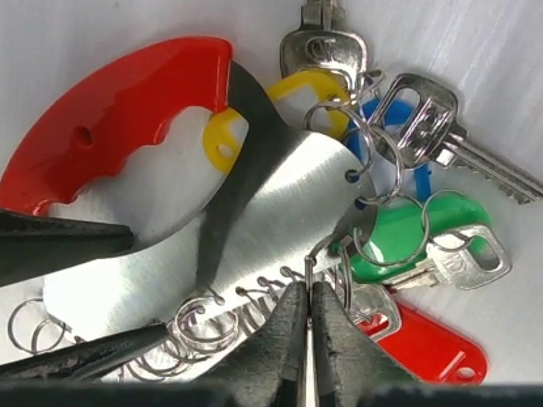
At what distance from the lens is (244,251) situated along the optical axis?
0.168 m

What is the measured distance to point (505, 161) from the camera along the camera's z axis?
135 mm

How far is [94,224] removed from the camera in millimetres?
169

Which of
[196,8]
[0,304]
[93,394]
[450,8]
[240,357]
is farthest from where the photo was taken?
[0,304]

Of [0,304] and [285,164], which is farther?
[0,304]

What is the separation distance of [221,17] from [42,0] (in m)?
0.058

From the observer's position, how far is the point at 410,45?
13.1 centimetres

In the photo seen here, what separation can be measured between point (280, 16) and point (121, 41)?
0.166 ft

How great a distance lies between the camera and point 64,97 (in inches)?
6.69

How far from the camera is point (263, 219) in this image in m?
0.161

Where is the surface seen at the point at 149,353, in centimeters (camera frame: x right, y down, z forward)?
(-4.8, 6.0, 20.6)

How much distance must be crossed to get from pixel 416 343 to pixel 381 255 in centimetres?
3.5

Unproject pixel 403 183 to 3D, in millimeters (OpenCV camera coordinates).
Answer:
(38, -6, 145)

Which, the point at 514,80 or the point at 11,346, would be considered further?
the point at 11,346

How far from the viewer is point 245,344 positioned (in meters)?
0.097

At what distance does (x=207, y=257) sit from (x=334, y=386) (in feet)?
0.350

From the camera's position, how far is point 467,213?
0.142m

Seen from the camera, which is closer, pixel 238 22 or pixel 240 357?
pixel 240 357

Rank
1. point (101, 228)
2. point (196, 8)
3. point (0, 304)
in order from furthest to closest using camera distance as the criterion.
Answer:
point (0, 304) → point (101, 228) → point (196, 8)

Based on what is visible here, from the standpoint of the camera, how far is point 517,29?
0.399ft

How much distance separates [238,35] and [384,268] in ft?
0.260

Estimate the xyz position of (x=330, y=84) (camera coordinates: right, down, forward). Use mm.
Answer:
(16, -33, 141)

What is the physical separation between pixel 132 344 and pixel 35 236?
0.042m
